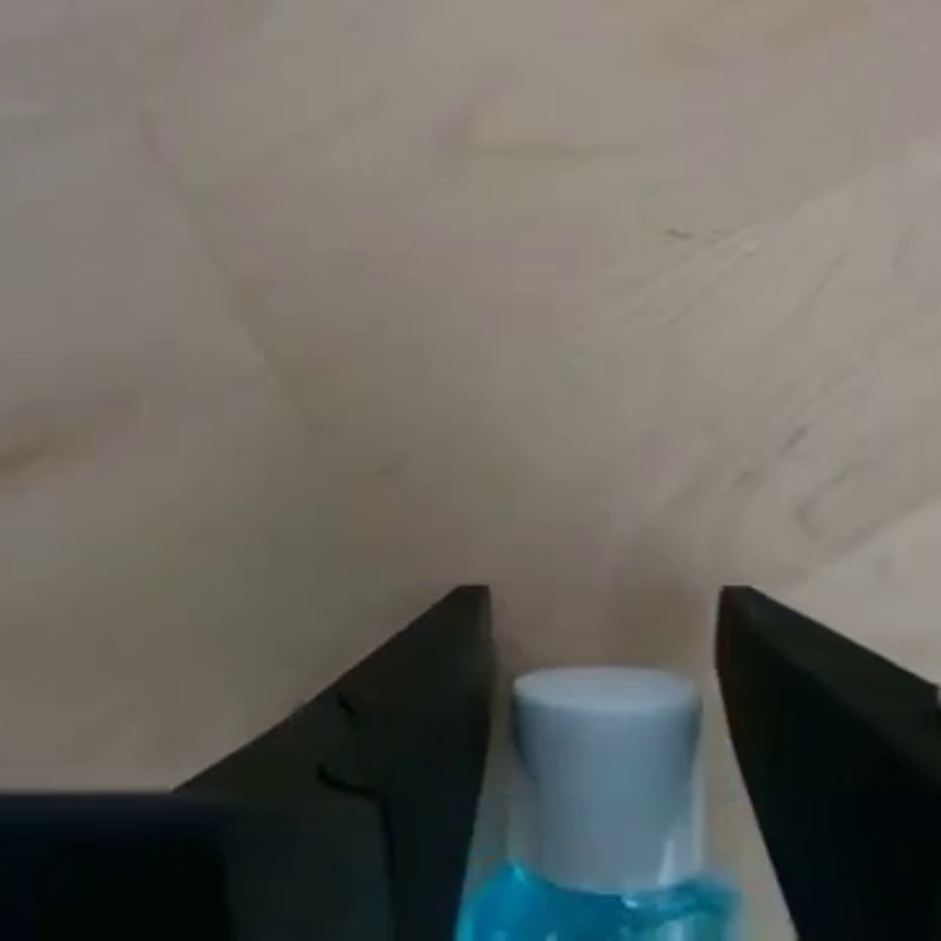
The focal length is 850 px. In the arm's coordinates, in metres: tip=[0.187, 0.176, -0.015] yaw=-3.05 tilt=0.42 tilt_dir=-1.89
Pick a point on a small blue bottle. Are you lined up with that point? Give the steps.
Small blue bottle: pixel (592, 782)
Where the gripper would land: (600, 619)
Error right in the image: about -0.007 m
Error up in the image: about -0.012 m
Image right, in the arm's axes = (cos(yaw), sin(yaw)) = (cos(-3.05), sin(-3.05)) = (-0.996, -0.091)
Image up, in the arm's axes = (-sin(yaw), cos(yaw)) = (0.091, -0.996)
Move = error right * image right + error up * image up = -0.007 * (-0.996, -0.091) + (-0.012) * (0.091, -0.996) = (0.006, 0.013) m
Target = tip + move = (0.187, 0.176) + (0.006, 0.013) = (0.193, 0.189) m
Length of the move = sqrt(0.006^2 + 0.013^2) = 0.014 m
Lined up (within 0.02 m)? 0.014 < 0.02, so yes
